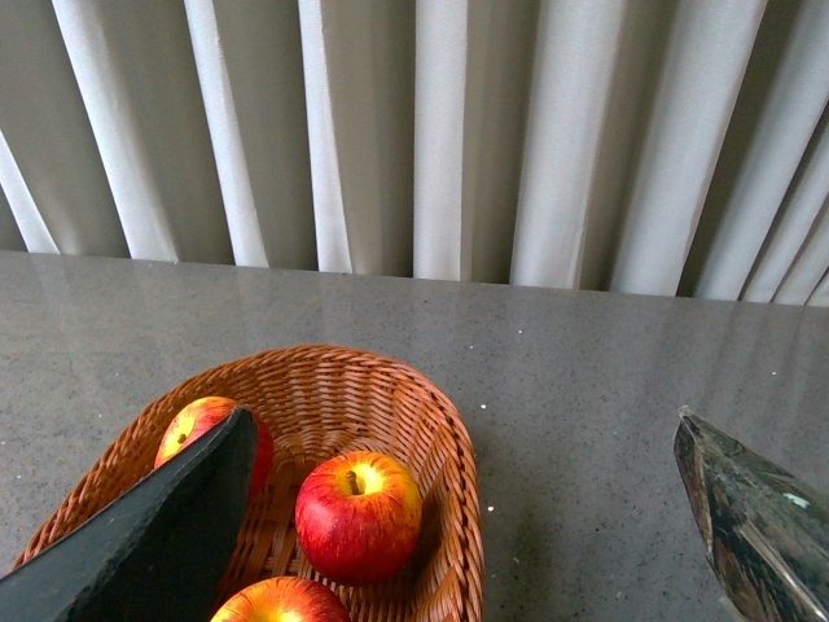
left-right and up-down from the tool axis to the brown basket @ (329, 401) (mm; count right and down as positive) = -79, 208
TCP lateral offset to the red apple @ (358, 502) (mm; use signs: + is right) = -39
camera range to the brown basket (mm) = 432
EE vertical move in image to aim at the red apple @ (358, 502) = down
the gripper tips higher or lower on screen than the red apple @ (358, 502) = higher
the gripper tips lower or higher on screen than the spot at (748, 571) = higher
